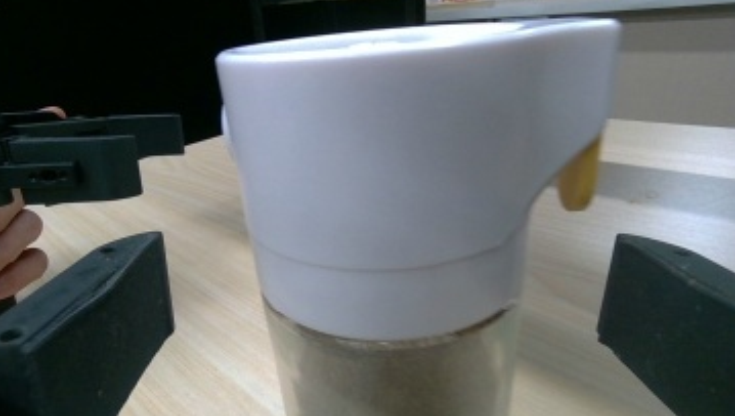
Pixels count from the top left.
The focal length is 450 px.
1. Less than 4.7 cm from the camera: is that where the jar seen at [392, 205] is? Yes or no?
No
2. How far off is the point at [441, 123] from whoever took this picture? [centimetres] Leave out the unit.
7
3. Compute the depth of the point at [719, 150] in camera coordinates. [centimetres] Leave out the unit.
46
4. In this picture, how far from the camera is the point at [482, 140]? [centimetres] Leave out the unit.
7
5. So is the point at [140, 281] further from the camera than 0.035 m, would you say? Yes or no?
Yes
